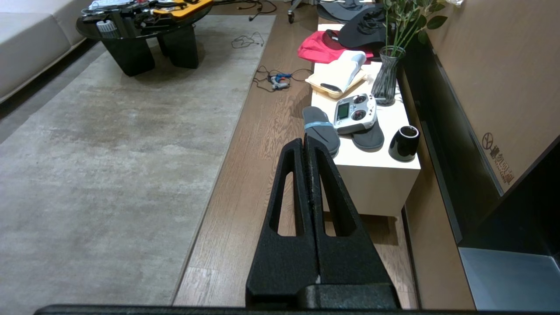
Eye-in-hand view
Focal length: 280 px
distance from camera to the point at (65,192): 145 cm
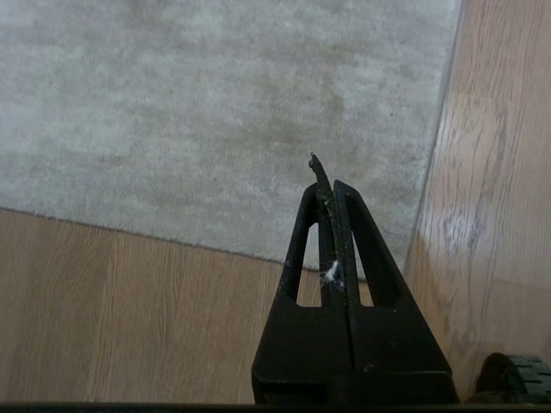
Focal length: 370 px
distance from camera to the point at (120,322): 65 cm
